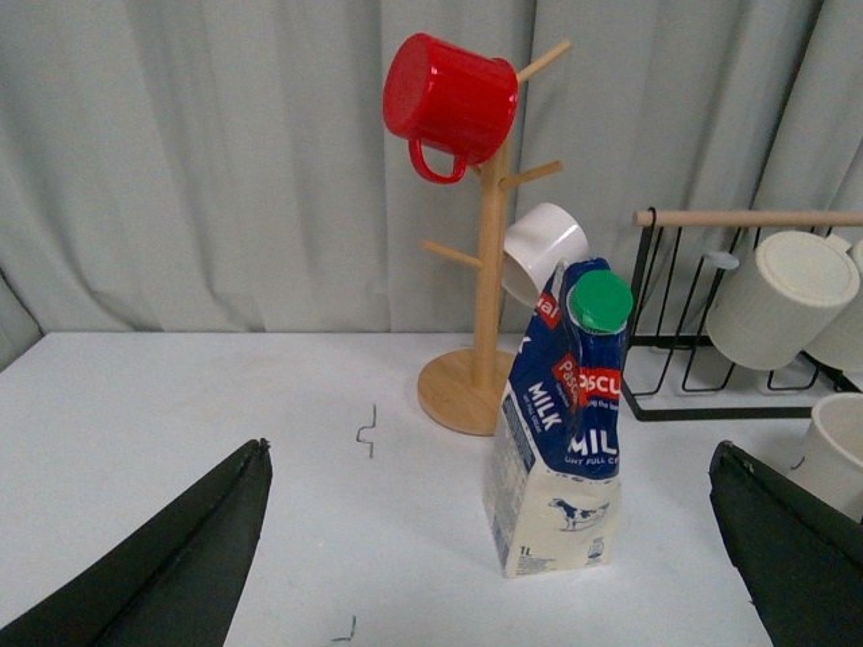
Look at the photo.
How far does the camera sit from the milk at pixel (560, 426)? Reply in plain English.
Measured from the camera, the milk at pixel (560, 426) is 302mm away.

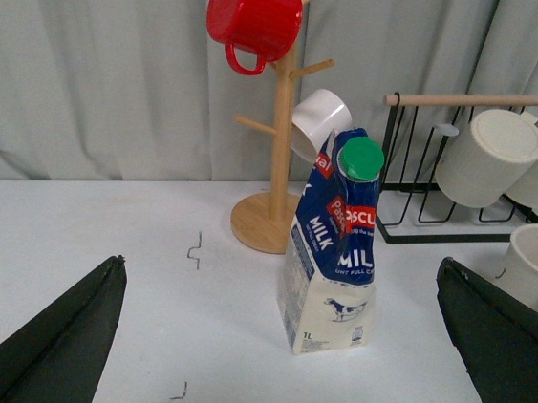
How far does the camera sit from the milk at pixel (333, 250)? Reply in plain English.
Measured from the camera, the milk at pixel (333, 250) is 296mm away.

